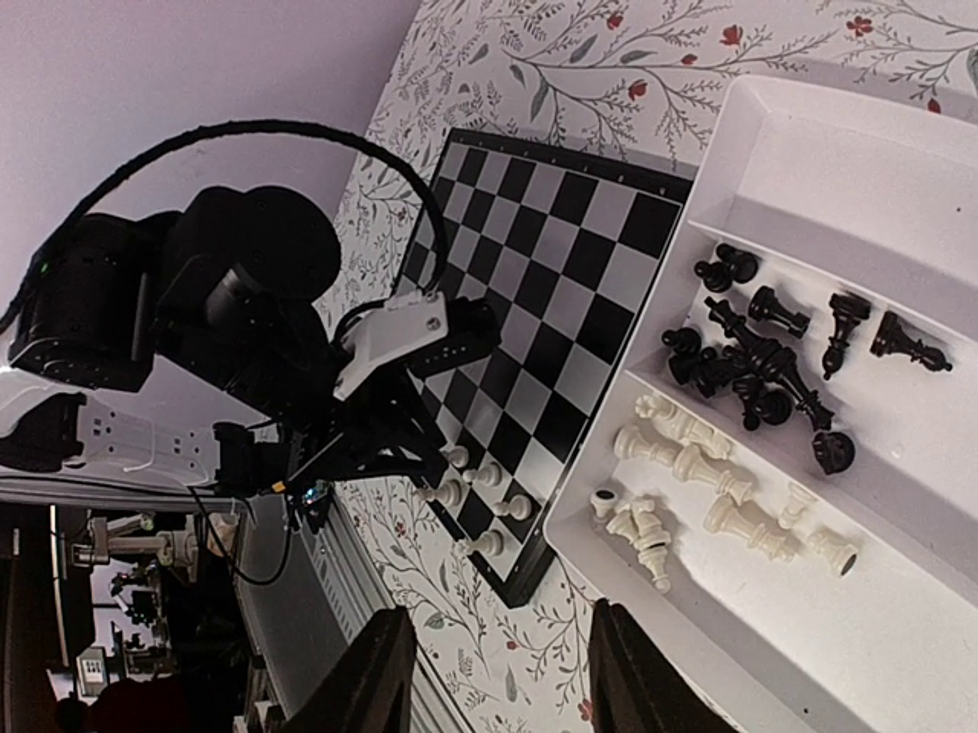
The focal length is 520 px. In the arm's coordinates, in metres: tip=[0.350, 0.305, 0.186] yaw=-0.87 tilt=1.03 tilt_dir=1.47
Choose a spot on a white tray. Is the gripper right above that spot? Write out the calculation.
White tray: pixel (850, 190)
Where the gripper would land: (786, 527)
Error right in the picture ≈ 0.056 m
Error up in the picture ≈ 0.147 m
Picture right, in the arm's axes = (cos(yaw), sin(yaw)) = (cos(-0.87), sin(-0.87)) = (0.645, -0.764)
Picture up, in the arm's axes = (-sin(yaw), cos(yaw)) = (0.764, 0.645)
Move = error right * picture right + error up * picture up = 0.056 * (0.645, -0.764) + 0.147 * (0.764, 0.645) = (0.148, 0.052) m
New position = tip + move = (0.350, 0.305) + (0.148, 0.052) = (0.498, 0.357) m
Length of the move = sqrt(0.148^2 + 0.052^2) = 0.157 m
Lined up (within 0.02 m)? 0.157 >= 0.02, so no
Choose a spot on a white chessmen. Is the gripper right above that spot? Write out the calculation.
White chessmen: pixel (725, 518)
Where the gripper would land: (786, 527)
Error right in the picture ≈ -0.027 m
Error up in the picture ≈ 0.006 m
Picture right, in the arm's axes = (cos(yaw), sin(yaw)) = (cos(-0.87), sin(-0.87)) = (0.645, -0.764)
Picture up, in the arm's axes = (-sin(yaw), cos(yaw)) = (0.764, 0.645)
Move = error right * picture right + error up * picture up = -0.027 * (0.645, -0.764) + 0.006 * (0.764, 0.645) = (-0.013, 0.024) m
New position = tip + move = (0.350, 0.305) + (-0.013, 0.024) = (0.337, 0.329) m
Length of the move = sqrt((-0.013)^2 + 0.024^2) = 0.027 m
Lined up (within 0.02 m)? 0.027 >= 0.02, so no
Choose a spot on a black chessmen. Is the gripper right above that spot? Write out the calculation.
Black chessmen: pixel (850, 309)
Where the gripper would land: (786, 527)
Error right in the picture ≈ 0.044 m
Error up in the picture ≈ 0.089 m
Picture right, in the arm's axes = (cos(yaw), sin(yaw)) = (cos(-0.87), sin(-0.87)) = (0.645, -0.764)
Picture up, in the arm's axes = (-sin(yaw), cos(yaw)) = (0.764, 0.645)
Move = error right * picture right + error up * picture up = 0.044 * (0.645, -0.764) + 0.089 * (0.764, 0.645) = (0.096, 0.024) m
New position = tip + move = (0.350, 0.305) + (0.096, 0.024) = (0.446, 0.329) m
Length of the move = sqrt(0.096^2 + 0.024^2) = 0.099 m
Lined up (within 0.02 m)? 0.099 >= 0.02, so no
